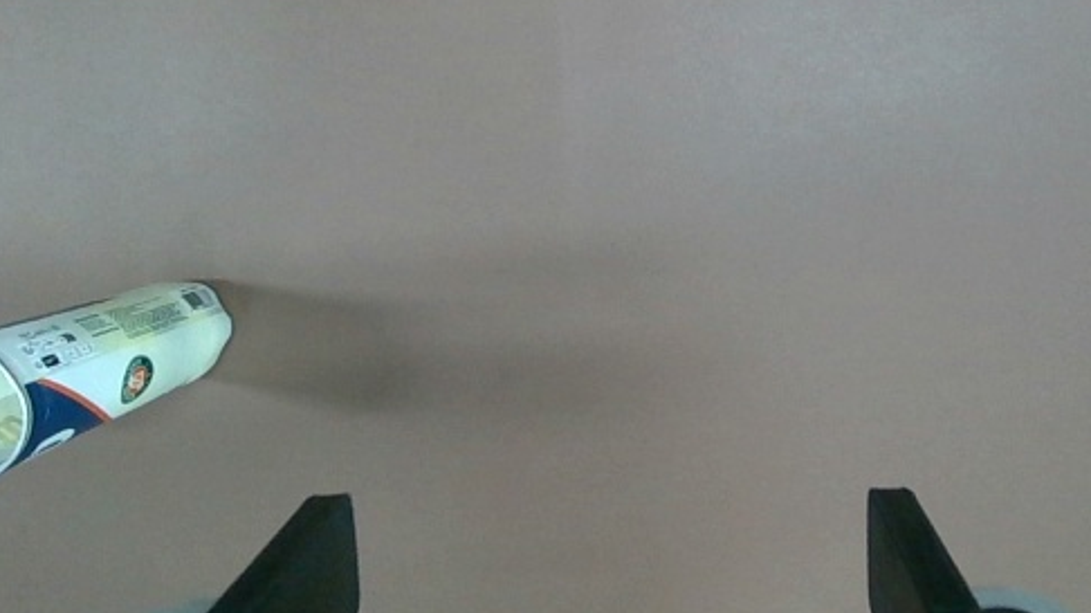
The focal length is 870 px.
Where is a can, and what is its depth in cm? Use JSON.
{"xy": [32, 382], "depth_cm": 43.2}
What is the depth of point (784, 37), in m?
0.609
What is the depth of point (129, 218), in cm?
63.6
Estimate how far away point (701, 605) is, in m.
0.644
